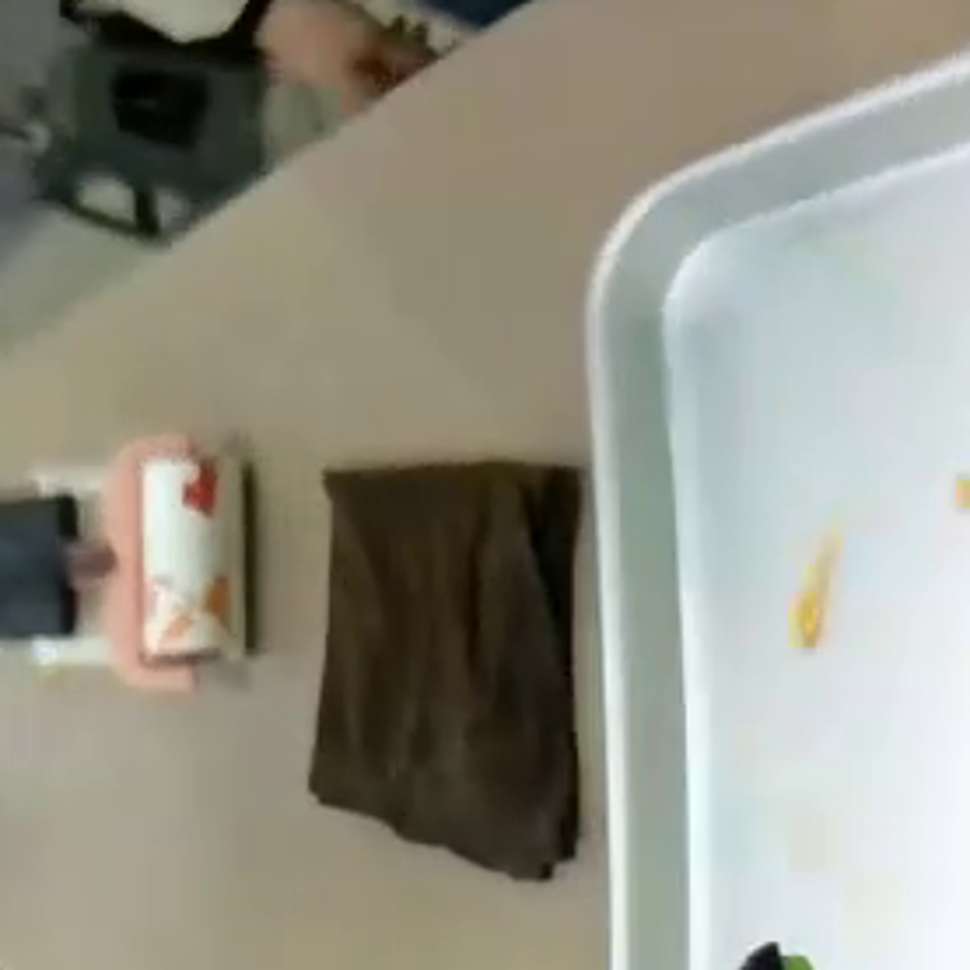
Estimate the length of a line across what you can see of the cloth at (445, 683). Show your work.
Real size ≈ 16.4 cm
Endpoints: (444, 848), (448, 463)
Size in the image = sqrt((448 - 444)^2 + (848 - 463)^2) = 385 px
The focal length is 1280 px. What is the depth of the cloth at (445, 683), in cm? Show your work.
Depth = focal length * real size / size in the image = 1280 * 16.4 / 385 = 54.5 cm
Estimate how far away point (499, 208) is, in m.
0.528
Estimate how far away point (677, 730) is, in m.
0.434
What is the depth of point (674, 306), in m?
0.446
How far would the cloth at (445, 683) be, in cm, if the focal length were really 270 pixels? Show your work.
Depth = focal length * real size / size in the image = 270 * 16.4 / 385 = 11.5 cm
